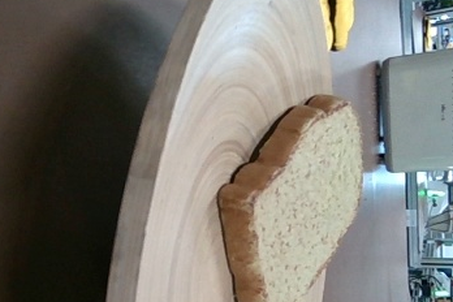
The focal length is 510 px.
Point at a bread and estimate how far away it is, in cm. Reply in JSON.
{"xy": [289, 203], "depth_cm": 24.7}
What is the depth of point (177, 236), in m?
0.195
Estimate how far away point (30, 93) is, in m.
0.188
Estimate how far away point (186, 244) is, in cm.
20.5
